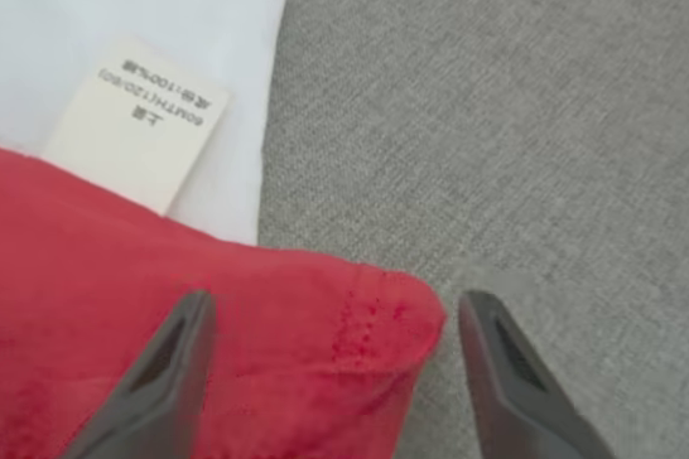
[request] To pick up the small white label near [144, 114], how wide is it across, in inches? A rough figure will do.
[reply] 1 in
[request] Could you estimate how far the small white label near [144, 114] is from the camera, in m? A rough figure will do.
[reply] 0.13 m
